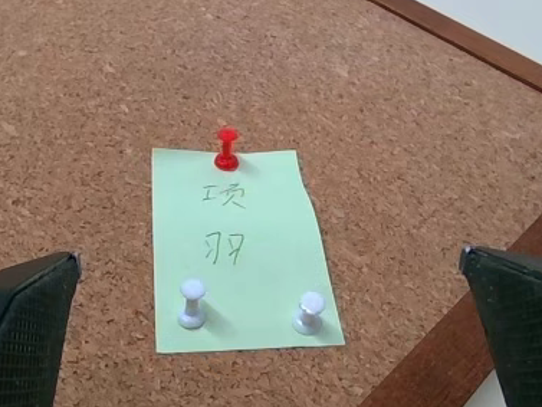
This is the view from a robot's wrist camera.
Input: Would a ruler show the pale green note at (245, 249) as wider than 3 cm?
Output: yes
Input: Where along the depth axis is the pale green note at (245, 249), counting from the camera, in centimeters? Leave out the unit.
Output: 16.8
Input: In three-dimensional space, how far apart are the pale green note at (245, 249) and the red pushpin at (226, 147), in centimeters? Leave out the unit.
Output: 3.9
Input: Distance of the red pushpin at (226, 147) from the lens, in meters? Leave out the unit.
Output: 0.188
